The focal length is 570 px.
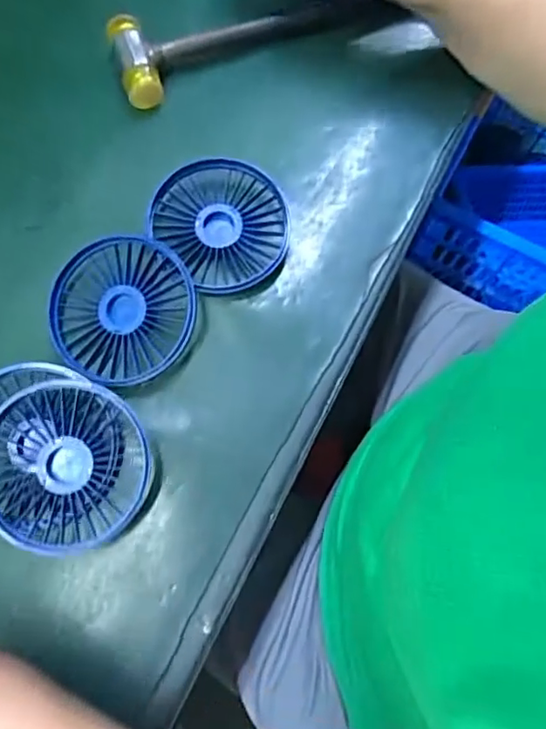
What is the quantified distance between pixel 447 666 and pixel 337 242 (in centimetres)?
24.1

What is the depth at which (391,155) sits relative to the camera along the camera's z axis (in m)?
0.387

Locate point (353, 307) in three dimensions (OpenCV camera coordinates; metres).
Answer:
(0.050, -0.036, 0.353)

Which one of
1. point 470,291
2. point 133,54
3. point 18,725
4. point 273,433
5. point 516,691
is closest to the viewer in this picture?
point 516,691

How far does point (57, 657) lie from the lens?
337 mm

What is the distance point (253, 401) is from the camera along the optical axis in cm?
34.0

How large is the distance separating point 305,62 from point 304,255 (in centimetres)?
15.4

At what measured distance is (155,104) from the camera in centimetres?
37.5

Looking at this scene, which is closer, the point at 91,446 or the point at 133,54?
the point at 91,446

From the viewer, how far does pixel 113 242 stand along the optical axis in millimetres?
335

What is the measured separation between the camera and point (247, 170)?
36.1 centimetres

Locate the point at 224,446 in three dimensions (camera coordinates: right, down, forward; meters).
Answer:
(-0.028, 0.048, 0.330)

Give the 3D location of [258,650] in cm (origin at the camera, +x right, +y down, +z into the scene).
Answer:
(-1.1, 22.0, 44.0)

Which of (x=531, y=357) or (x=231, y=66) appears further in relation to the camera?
(x=231, y=66)

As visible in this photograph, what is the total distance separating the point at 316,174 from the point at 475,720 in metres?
0.311

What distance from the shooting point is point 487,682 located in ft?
0.696

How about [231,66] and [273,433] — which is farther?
[231,66]

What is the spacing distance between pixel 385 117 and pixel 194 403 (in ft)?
0.806

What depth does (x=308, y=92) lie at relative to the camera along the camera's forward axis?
1.319 feet

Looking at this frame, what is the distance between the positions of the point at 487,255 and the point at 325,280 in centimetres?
55.4

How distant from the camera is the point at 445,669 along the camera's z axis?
241 millimetres

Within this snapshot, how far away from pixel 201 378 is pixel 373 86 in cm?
25.3

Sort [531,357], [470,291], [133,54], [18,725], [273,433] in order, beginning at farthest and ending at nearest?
1. [470,291]
2. [133,54]
3. [273,433]
4. [531,357]
5. [18,725]
